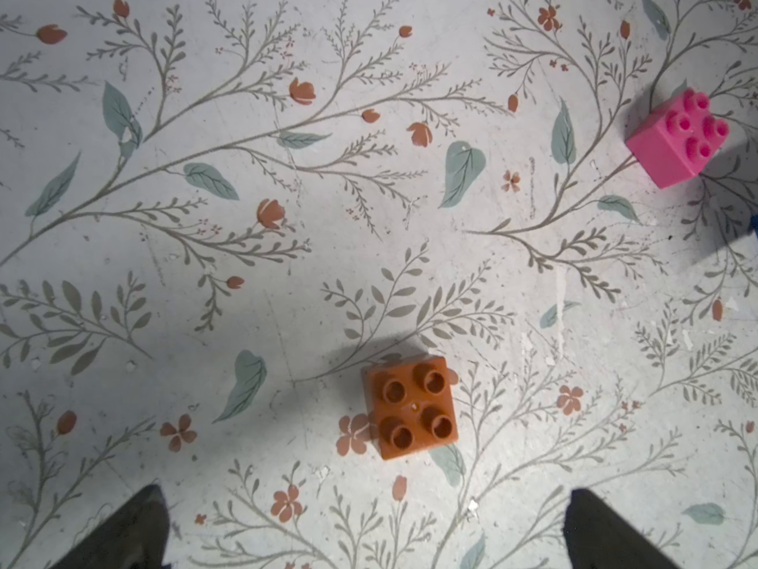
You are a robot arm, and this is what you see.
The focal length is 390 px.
> If this photo were rotated 90 degrees clockwise, would the orange brick at (x=409, y=401) be above or below the pink brick at (x=673, y=142)?
[A] above
[B] below
[A] above
> To push the orange brick at (x=409, y=401) away from the pink brick at (x=673, y=142), should I put my hand on the left or right side of the orange brick at (x=409, y=401), as seen from the camera?
[A] right
[B] left
[A] right
